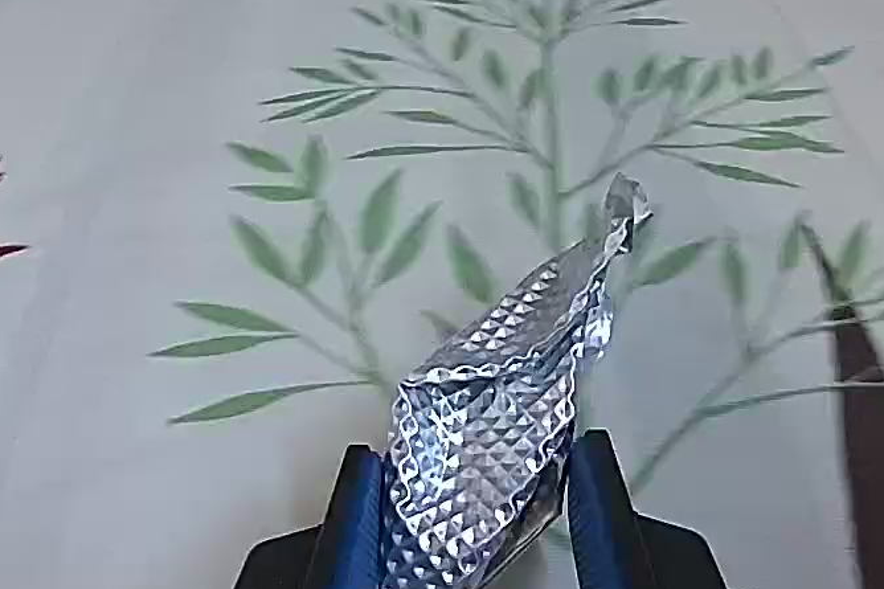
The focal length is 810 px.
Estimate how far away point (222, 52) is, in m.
0.26
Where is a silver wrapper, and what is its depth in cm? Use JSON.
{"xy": [481, 426], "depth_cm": 12.1}
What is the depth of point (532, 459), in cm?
11.7
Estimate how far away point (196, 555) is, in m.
0.14
